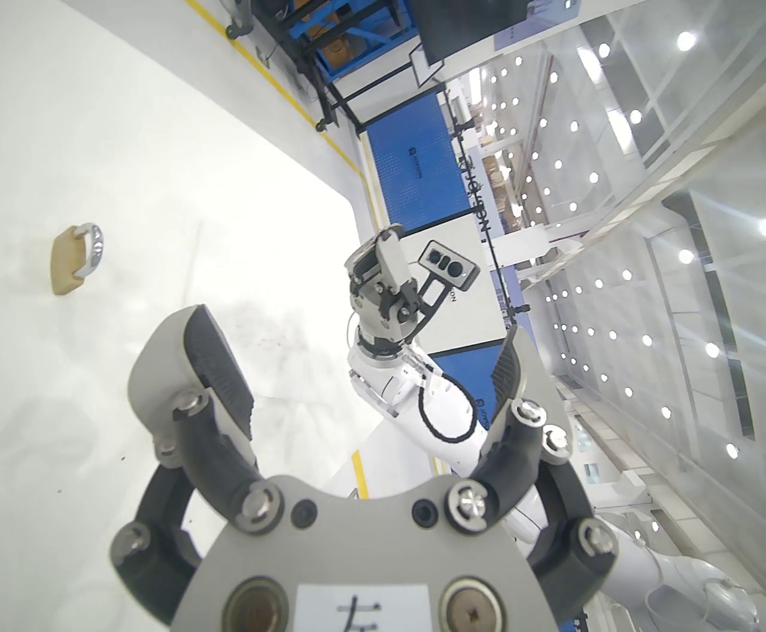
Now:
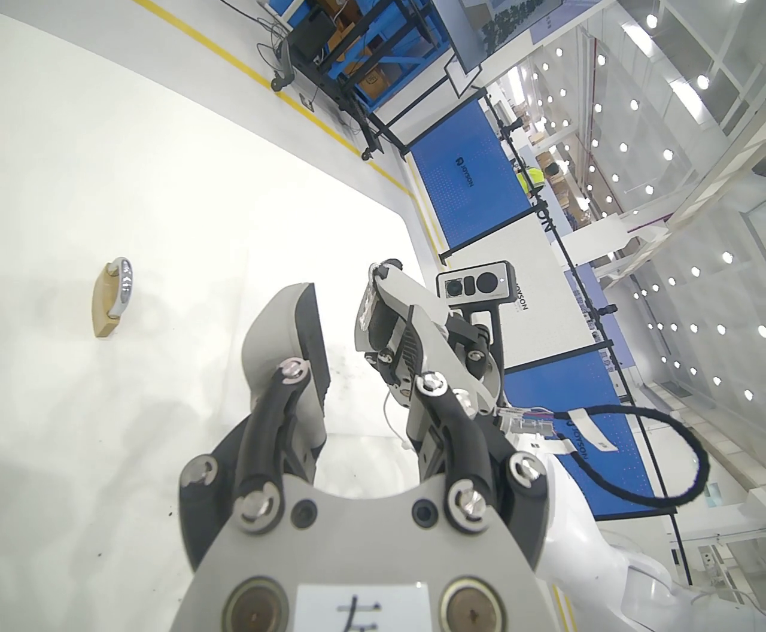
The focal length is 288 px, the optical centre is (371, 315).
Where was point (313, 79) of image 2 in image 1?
[273, 35]
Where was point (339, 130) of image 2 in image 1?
[294, 94]
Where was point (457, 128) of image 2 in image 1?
[414, 117]
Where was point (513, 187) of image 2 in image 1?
[457, 184]
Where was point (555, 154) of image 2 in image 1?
[500, 159]
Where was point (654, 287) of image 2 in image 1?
[564, 293]
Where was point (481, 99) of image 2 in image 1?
[440, 93]
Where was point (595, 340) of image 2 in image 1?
[508, 333]
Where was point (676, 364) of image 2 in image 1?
[573, 360]
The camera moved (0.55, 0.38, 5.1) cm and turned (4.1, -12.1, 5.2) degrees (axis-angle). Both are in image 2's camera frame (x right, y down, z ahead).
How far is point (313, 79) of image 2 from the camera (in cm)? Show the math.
Match in image 1: (273, 35)
Lens distortion: too large to triangulate
Depth: about 208.0 cm
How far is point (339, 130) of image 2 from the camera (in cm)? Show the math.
Match in image 1: (294, 94)
Lens distortion: too large to triangulate
Depth: about 237.2 cm
